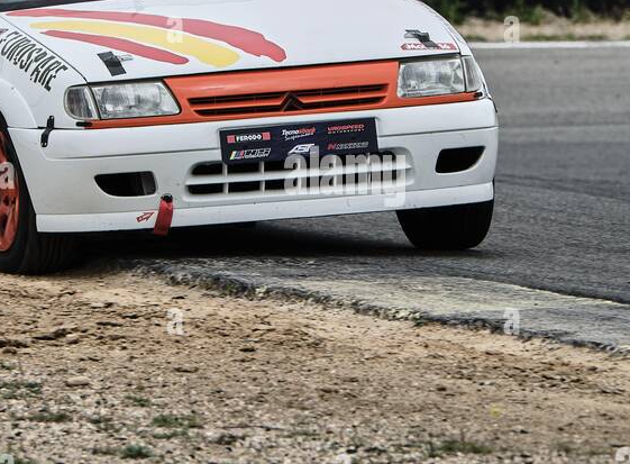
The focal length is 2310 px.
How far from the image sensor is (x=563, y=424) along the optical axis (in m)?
6.16

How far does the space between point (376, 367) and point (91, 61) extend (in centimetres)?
212

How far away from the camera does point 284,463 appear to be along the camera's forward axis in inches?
229

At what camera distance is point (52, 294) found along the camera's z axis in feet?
27.3

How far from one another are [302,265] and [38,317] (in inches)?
49.8

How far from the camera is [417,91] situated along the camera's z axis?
344 inches

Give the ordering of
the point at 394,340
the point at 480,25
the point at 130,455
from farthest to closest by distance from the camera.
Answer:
the point at 480,25, the point at 394,340, the point at 130,455

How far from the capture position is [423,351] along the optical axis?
7.16 m

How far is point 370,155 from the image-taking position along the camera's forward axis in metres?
8.61

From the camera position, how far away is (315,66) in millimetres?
8578

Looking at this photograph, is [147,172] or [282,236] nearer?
[147,172]

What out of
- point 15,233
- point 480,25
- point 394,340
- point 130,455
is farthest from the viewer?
point 480,25

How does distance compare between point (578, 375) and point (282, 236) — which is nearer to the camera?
point (578, 375)

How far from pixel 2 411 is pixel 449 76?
9.63 ft

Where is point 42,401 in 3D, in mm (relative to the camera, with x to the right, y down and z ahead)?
(-776, 482, 6589)

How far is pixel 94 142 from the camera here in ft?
27.4

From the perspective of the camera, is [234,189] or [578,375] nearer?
[578,375]

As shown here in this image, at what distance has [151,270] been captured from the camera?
342 inches

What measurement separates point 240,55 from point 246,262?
2.67 feet

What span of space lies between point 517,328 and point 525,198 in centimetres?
364

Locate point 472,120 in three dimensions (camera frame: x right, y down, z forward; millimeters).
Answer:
(599, -424, 8805)

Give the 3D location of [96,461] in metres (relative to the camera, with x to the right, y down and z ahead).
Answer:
(-0.56, 0.58, 5.90)

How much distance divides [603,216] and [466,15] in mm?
7790
